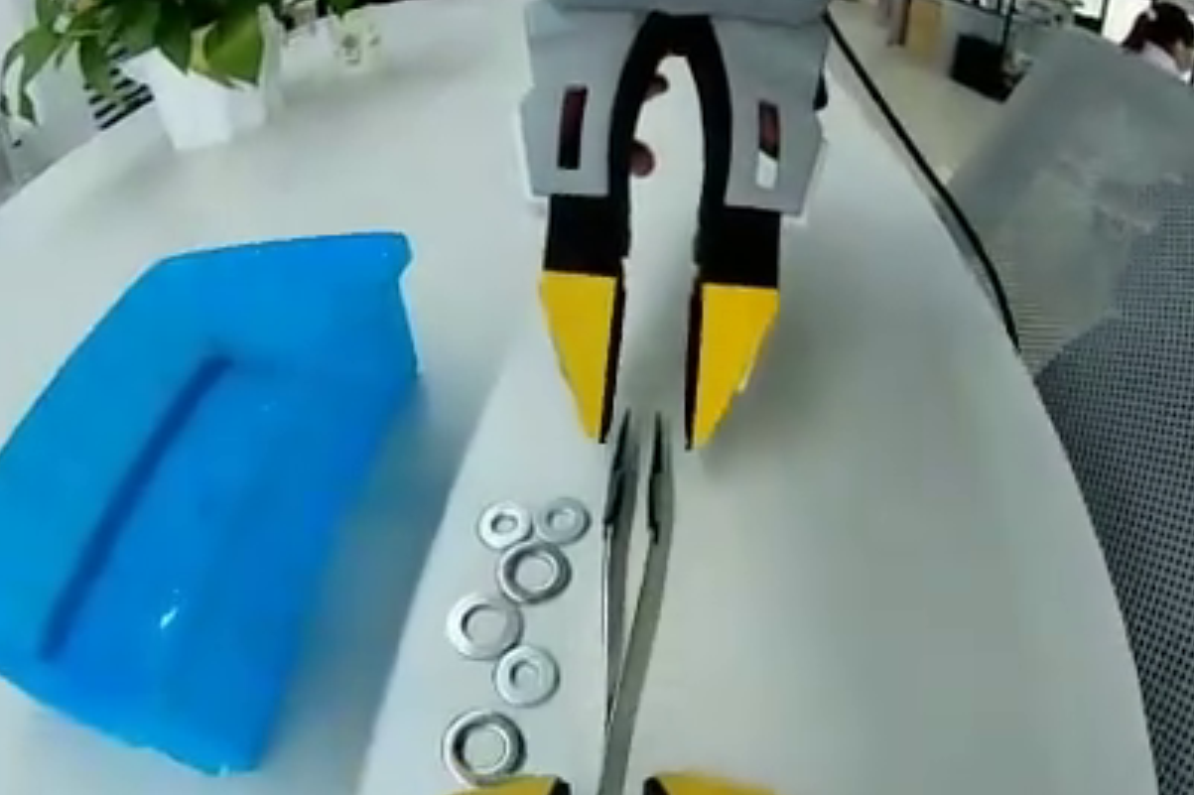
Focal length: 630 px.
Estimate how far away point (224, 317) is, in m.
0.213
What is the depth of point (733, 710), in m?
0.143
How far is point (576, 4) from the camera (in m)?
0.134
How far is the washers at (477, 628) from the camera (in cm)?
16.8
